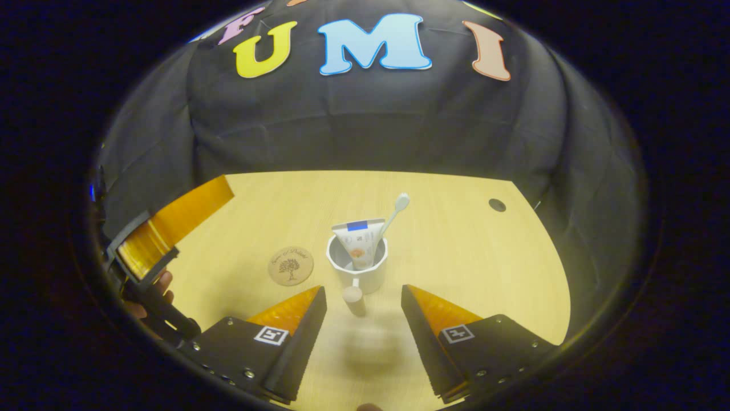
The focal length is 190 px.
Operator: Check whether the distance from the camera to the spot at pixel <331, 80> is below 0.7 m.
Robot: yes
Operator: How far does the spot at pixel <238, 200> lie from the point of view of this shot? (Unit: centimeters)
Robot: 47.8
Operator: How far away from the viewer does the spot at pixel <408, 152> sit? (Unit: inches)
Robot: 23.0
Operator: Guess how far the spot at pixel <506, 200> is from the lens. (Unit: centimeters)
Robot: 43.3
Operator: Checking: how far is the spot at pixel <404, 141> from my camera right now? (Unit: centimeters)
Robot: 56.0
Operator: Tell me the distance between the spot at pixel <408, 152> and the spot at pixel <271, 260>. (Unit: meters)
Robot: 0.543
